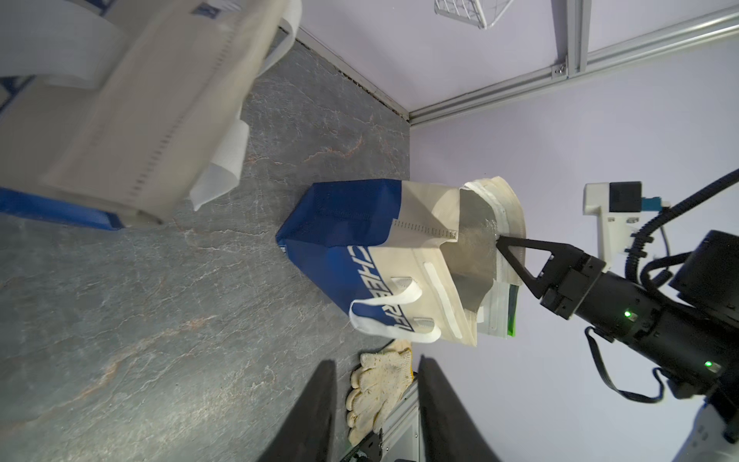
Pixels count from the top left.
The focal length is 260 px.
The off-center distance of the white handle at pixel 365,324 from the gripper centerline is 0.8 cm to the left.
Measured along the approach axis, the fingertips are short of the bag at pixel 391,255 by 15.5 cm.
To bring the tool in line with the bag at pixel 391,255, nudge it right.
The along-axis distance from the fingertips to the white handle at pixel 365,324 works out to 16.7 cm.
